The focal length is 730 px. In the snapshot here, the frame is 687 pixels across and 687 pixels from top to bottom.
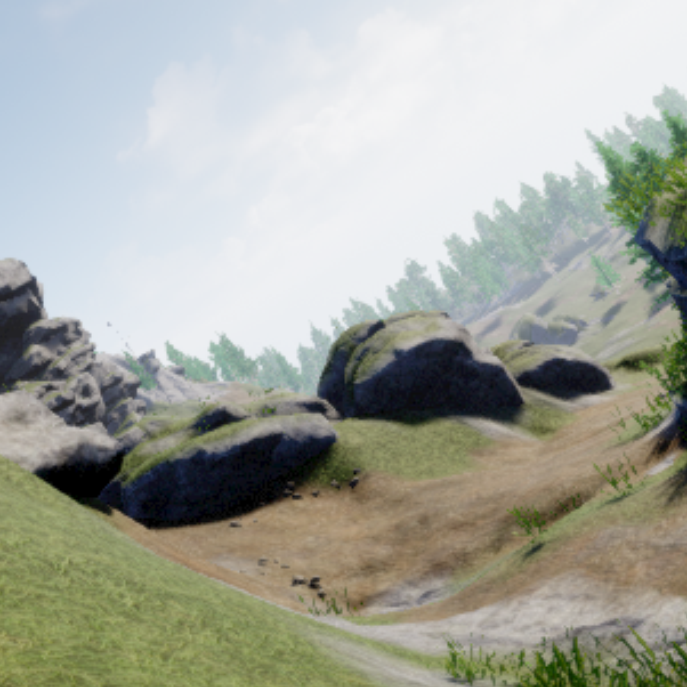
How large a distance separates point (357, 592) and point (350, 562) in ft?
4.22

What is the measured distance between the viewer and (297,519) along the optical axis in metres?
19.5

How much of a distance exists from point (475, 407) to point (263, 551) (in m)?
11.3

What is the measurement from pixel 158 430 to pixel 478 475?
10477mm

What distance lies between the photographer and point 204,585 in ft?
22.5

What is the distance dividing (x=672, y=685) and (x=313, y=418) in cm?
1731

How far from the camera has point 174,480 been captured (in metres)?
20.6

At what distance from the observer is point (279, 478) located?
2144 centimetres

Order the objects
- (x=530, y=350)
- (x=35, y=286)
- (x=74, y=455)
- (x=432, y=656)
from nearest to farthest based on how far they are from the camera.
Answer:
(x=432, y=656), (x=74, y=455), (x=530, y=350), (x=35, y=286)

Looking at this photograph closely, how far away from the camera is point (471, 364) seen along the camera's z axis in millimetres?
26802

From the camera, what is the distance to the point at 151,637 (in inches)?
177

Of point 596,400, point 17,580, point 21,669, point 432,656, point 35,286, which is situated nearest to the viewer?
point 21,669

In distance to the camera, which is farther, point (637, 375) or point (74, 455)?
point (637, 375)

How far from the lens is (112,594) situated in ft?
16.9

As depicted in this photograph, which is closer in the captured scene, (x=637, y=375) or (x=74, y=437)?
(x=74, y=437)

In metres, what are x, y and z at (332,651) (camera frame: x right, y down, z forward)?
(-0.12, 2.66, 6.20)

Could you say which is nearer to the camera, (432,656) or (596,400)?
(432,656)

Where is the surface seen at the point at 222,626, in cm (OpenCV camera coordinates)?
(-94, 217, 544)

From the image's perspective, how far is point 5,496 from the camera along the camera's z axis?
731 centimetres

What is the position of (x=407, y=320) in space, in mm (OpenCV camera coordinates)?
(2234, -762, 27504)

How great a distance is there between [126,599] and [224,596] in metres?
1.61

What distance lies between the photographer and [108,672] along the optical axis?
3.70m

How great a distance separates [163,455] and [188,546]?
370cm
